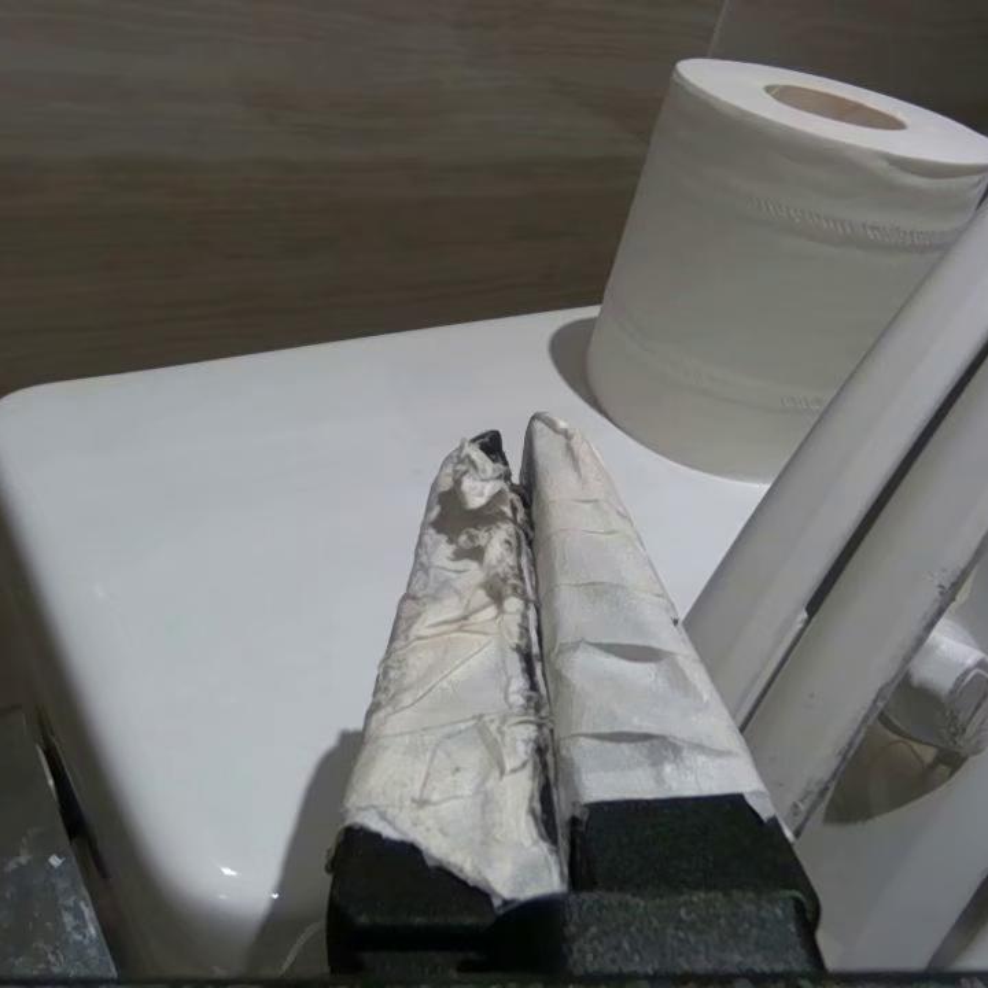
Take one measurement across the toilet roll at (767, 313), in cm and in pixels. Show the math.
Physical span ≈ 13.0 cm
Edges: (713, 470), (847, 86)
Span in the image = √((847 − 713)² + (470 − 86)²) = 407 px
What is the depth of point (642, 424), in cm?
29.5
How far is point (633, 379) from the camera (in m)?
0.294
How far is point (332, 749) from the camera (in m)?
0.175
